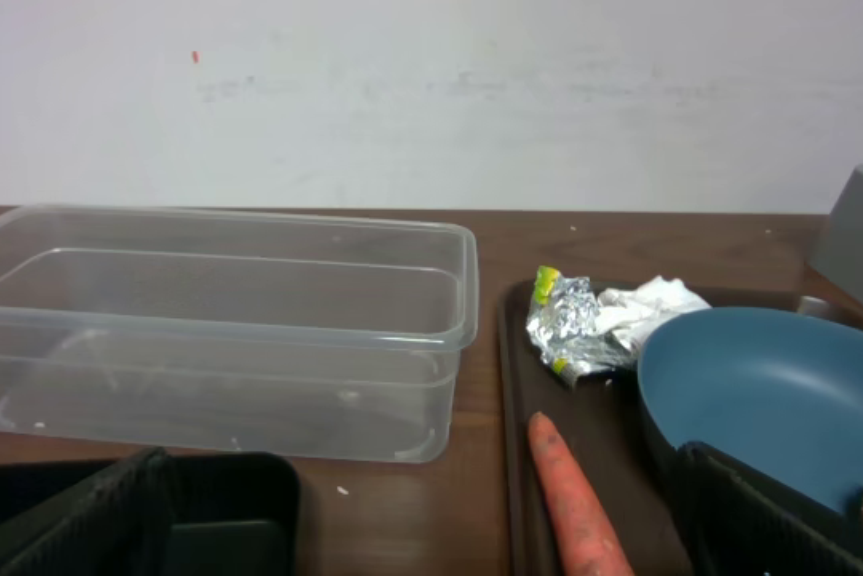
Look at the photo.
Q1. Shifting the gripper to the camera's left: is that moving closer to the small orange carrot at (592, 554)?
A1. no

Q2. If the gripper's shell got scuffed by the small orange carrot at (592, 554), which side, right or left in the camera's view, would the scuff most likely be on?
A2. right

